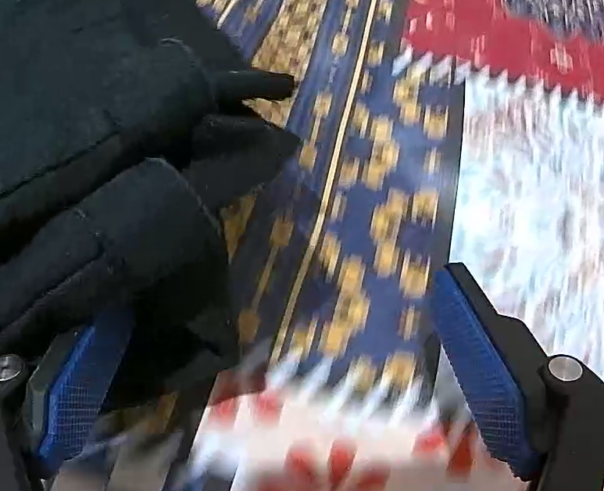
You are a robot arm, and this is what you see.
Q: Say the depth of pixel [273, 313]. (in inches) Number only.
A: 6.2
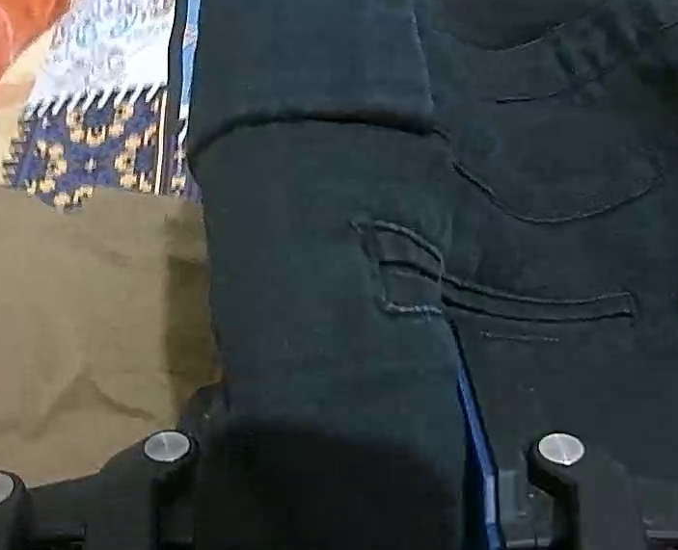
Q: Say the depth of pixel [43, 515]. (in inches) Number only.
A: 2.8
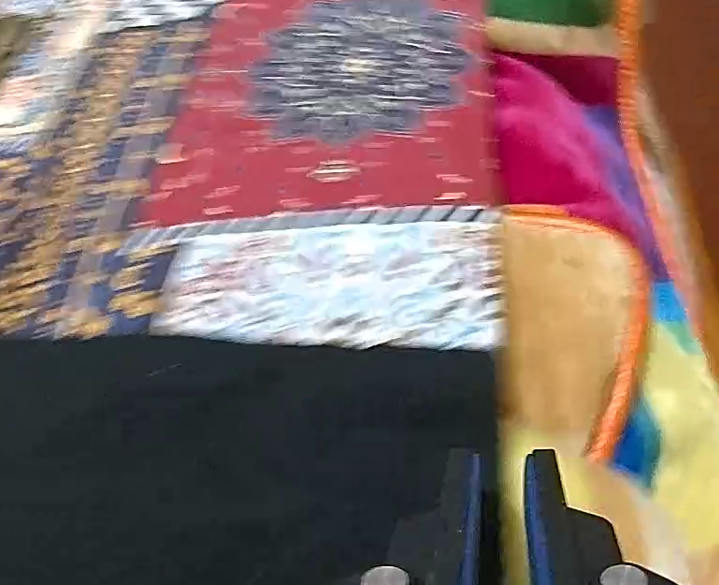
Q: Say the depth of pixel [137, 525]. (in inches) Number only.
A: 5.4
